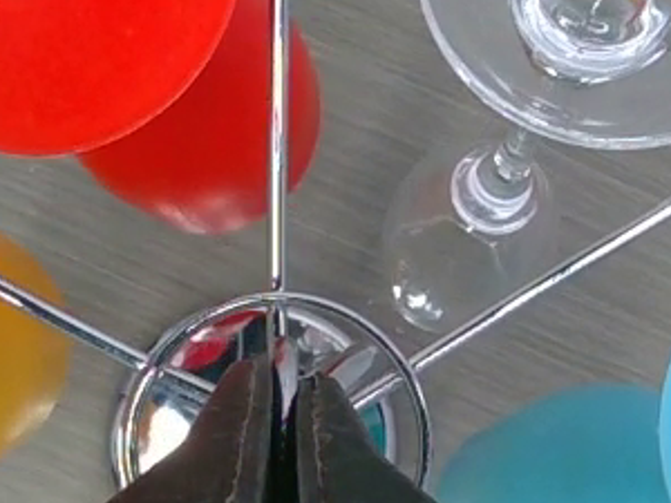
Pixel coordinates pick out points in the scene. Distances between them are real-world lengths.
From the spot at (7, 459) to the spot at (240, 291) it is 147 mm.
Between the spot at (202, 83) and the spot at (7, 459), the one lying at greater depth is the spot at (7, 459).
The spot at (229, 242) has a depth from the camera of 518 mm.
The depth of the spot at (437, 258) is 525 mm.
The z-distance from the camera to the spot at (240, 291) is 514 mm.
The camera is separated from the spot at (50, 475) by 486 mm.
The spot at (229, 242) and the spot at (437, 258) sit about 112 mm from each other.
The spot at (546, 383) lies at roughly 522 mm from the camera.
